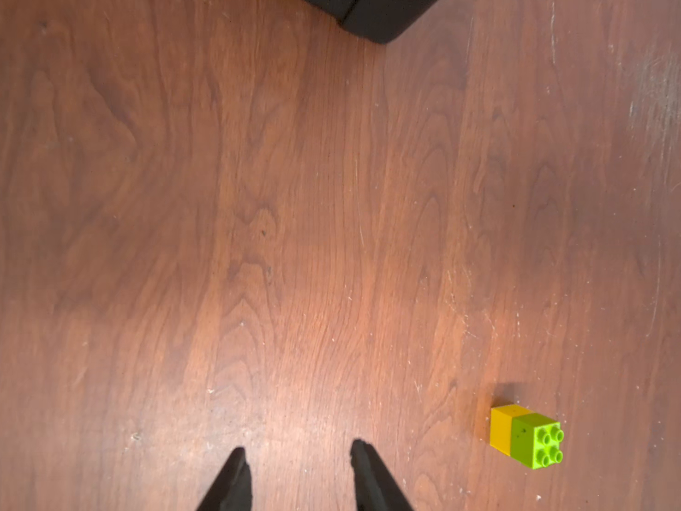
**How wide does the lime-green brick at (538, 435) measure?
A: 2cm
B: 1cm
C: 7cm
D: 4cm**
D

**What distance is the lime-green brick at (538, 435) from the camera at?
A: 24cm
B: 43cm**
A

